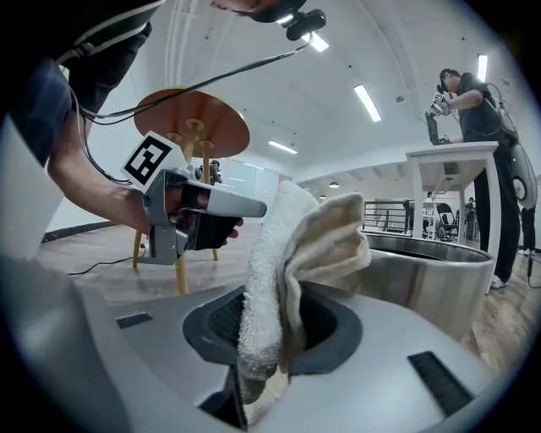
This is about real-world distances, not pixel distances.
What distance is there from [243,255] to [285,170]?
5.375 m

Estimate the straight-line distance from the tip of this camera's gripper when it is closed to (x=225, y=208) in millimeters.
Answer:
92

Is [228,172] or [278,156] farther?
[278,156]

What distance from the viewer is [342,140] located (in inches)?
159.21

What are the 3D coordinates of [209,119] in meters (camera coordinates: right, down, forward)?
(-0.266, -0.404, 0.426)

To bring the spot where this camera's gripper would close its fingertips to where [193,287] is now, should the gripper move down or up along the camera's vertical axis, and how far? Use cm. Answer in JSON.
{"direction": "down", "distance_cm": 23.0}

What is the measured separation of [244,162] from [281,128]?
1896 millimetres

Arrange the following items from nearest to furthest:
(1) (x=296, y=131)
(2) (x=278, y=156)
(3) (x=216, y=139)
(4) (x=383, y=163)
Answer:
(3) (x=216, y=139) < (4) (x=383, y=163) < (1) (x=296, y=131) < (2) (x=278, y=156)

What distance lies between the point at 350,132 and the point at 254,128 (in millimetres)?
3578

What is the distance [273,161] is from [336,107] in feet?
10.344

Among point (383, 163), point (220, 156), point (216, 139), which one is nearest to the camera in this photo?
point (216, 139)

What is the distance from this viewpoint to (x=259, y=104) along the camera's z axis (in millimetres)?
3167

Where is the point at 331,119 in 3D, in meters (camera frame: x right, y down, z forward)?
(1.940, -3.183, 3.396)

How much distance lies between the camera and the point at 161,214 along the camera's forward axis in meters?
0.123

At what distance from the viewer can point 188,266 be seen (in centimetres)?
57.7

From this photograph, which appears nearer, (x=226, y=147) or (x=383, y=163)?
(x=226, y=147)

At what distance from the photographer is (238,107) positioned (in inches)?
129.37

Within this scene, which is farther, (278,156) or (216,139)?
(278,156)

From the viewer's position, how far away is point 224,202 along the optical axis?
150 mm

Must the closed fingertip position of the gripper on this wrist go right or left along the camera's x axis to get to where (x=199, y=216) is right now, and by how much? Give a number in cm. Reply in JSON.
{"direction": "left", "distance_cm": 10.2}

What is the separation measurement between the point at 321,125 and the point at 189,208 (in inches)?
203.14

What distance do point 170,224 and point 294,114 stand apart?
4.797 meters

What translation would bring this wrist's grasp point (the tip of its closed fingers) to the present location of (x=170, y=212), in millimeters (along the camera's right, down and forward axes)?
(-122, -57, 29)

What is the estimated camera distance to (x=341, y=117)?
320.6cm

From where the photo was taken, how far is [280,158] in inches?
213.90

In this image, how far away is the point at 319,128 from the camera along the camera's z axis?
3.959 meters

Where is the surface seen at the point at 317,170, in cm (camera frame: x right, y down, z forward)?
(188.9, -194.2, 508.3)
